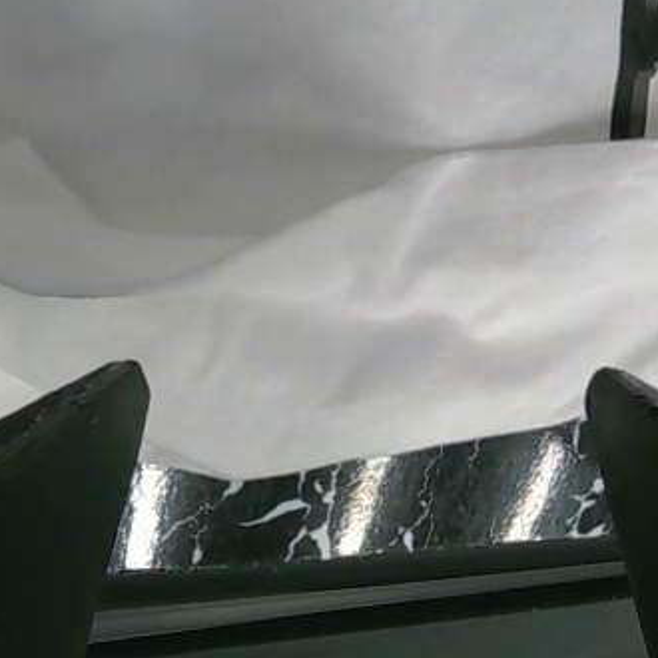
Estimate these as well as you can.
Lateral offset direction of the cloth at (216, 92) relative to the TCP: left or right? left
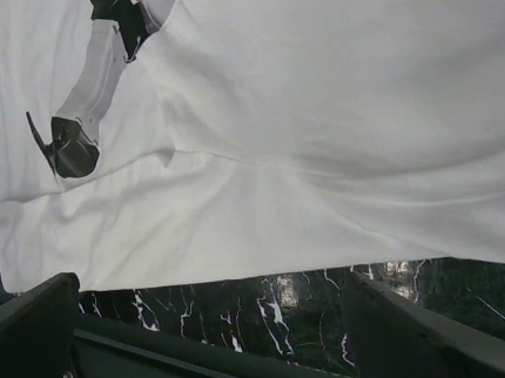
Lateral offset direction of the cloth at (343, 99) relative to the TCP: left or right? right
